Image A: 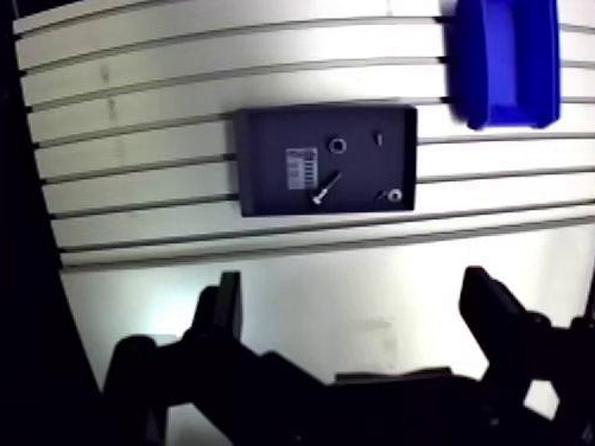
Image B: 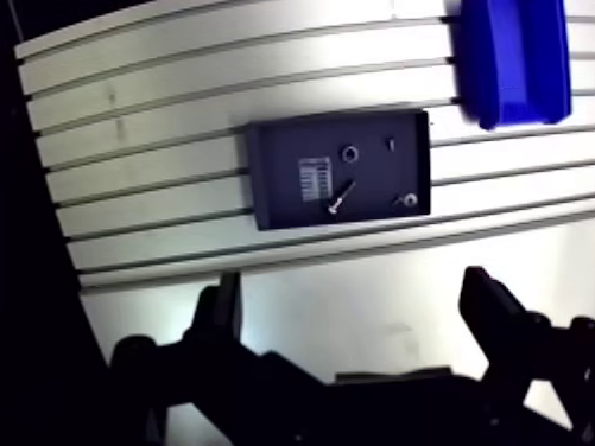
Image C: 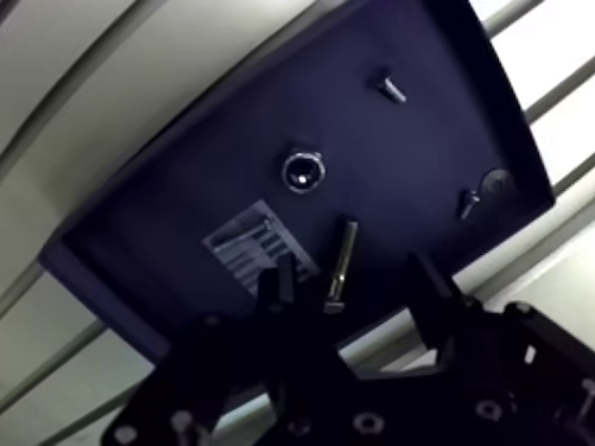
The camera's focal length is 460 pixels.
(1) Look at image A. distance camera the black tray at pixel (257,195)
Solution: The camera is 21.7 inches from the black tray at pixel (257,195).
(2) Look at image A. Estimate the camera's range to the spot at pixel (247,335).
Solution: I'd say 24.3 inches.
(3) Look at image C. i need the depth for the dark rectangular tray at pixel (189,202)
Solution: The depth is 8.0 inches.
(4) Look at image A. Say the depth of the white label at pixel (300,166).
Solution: The camera is 21.4 inches from the white label at pixel (300,166).
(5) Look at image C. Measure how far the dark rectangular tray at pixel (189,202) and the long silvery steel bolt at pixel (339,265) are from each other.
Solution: It comes to 3.0 inches.
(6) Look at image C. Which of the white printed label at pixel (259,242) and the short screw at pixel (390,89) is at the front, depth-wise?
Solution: Closer: the short screw
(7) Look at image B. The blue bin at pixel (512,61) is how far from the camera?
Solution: Somewhere near 19.6 inches.
